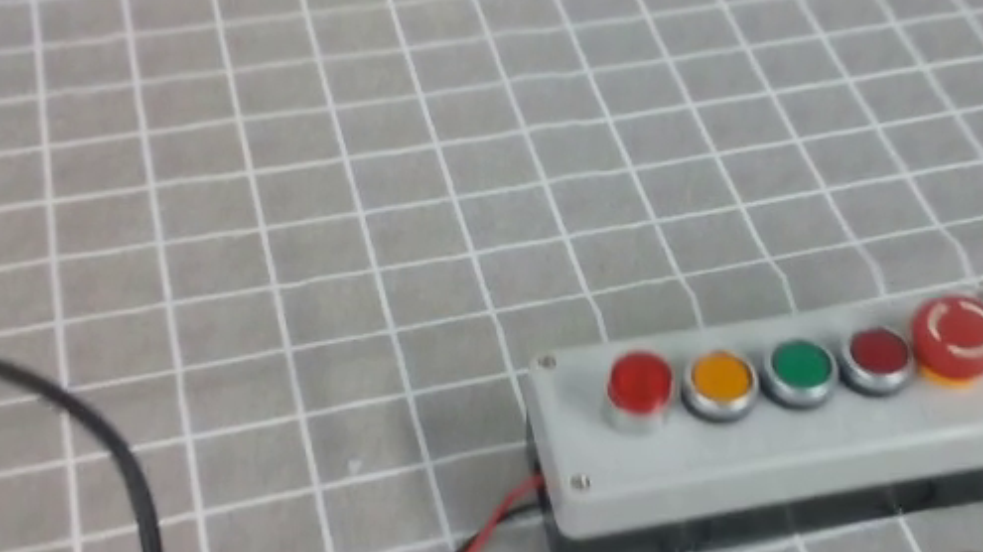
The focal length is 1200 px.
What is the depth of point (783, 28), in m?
0.715
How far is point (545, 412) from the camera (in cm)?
46.4
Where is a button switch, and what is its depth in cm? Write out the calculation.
Pixel: (876, 358)
Opposite edges: (841, 361), (912, 361)
Span in the image = 912 − 841 = 71 px
Real span ≈ 2.8 cm
Distance = focal length × real span ÷ span in the image = 1200 × 2.8 ÷ 71 = 47.3 cm
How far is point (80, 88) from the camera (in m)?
0.653
